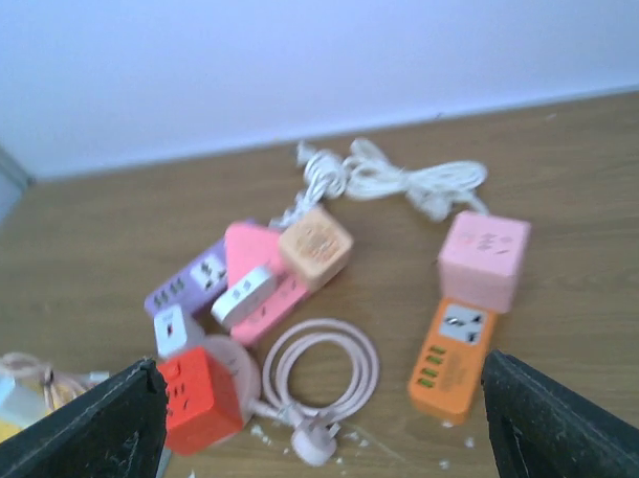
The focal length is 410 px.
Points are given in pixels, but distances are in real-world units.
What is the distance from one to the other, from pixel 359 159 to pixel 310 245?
182 millimetres

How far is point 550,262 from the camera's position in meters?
0.411

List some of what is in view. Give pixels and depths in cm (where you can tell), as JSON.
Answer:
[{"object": "plug", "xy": [310, 445], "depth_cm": 32.4}, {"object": "pink cable", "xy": [322, 371]}, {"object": "orange strip", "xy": [453, 361], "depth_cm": 34.2}]

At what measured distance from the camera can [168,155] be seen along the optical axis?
29.08 inches

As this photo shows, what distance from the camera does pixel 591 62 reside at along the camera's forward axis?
1.798 ft

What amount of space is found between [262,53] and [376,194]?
0.265m

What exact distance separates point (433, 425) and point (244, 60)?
1.738 feet

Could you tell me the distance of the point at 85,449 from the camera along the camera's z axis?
69 mm

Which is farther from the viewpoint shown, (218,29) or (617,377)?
(218,29)

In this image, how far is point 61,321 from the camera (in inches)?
21.11

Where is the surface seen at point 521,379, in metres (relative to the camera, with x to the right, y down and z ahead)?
(0.039, 0.027, 0.079)

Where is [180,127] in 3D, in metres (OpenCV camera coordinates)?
(-0.236, -0.191, 0.699)

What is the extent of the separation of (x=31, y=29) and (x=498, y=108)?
689 millimetres

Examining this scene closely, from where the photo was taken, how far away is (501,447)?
0.088 metres

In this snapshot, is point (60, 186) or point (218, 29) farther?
point (60, 186)

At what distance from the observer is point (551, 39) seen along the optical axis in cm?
53.1

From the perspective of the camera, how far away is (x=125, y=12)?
558mm

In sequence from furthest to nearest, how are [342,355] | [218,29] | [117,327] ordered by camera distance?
[218,29] → [117,327] → [342,355]
